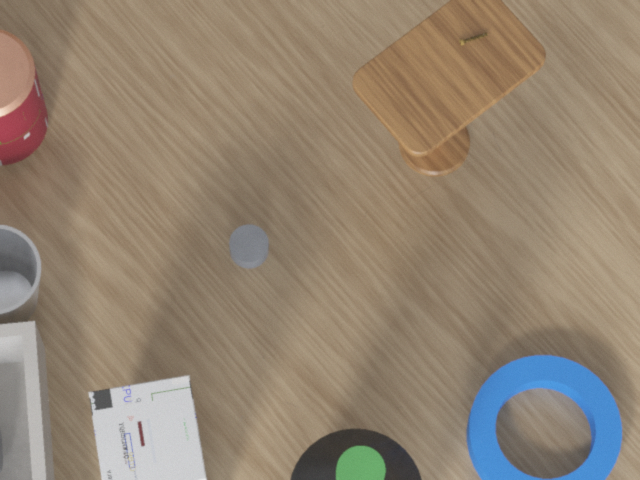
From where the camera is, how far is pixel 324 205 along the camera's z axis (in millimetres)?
1709

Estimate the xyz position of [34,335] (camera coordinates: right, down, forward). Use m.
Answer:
(-0.210, 0.070, 1.593)

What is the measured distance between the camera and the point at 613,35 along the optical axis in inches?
69.25

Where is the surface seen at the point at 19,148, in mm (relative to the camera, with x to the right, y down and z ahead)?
(-234, -71, 1685)

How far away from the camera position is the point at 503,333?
1.680m

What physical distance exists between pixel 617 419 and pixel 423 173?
0.816 ft

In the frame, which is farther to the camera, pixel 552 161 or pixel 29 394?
pixel 552 161

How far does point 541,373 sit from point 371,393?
0.131 meters

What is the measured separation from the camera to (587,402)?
1639 mm

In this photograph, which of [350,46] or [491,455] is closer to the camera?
[491,455]

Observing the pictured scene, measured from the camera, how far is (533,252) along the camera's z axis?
170.0 centimetres

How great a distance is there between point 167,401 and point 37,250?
27.7 centimetres

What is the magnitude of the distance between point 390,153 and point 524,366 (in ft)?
0.680

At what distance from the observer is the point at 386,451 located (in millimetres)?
1383

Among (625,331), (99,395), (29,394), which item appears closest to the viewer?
(99,395)

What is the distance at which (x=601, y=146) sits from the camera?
1.729 meters

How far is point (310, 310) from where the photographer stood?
5.518 feet
